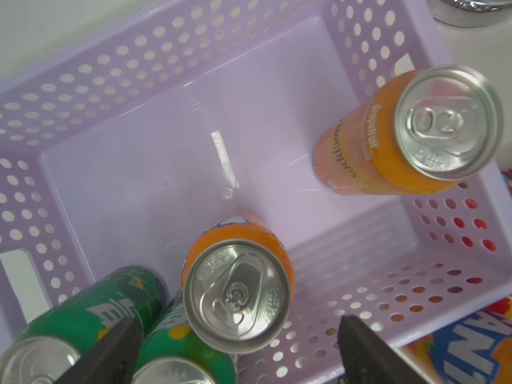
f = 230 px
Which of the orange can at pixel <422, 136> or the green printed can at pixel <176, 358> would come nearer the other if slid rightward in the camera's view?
The green printed can.
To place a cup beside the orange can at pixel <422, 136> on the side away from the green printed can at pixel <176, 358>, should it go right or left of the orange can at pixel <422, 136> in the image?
Right.
